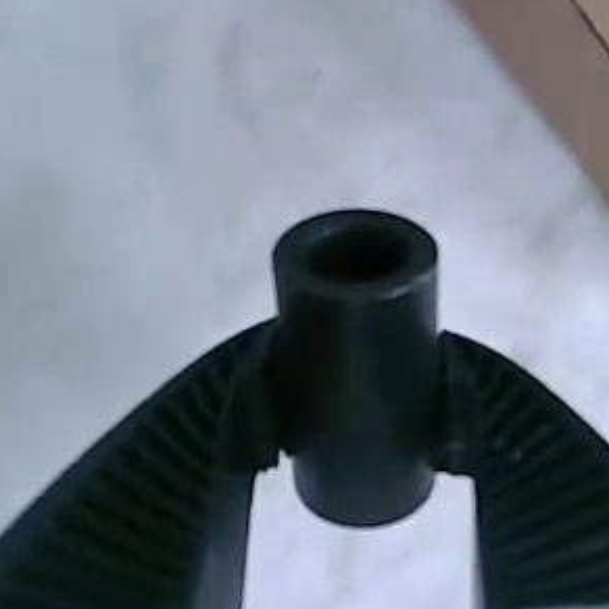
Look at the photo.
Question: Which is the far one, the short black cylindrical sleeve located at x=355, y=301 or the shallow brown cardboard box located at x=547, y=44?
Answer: shallow brown cardboard box

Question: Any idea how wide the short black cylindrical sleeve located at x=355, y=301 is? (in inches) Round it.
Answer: 1

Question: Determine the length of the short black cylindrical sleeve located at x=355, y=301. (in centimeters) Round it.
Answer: 4

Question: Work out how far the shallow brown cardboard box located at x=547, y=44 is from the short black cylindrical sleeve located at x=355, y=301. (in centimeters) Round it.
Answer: 8

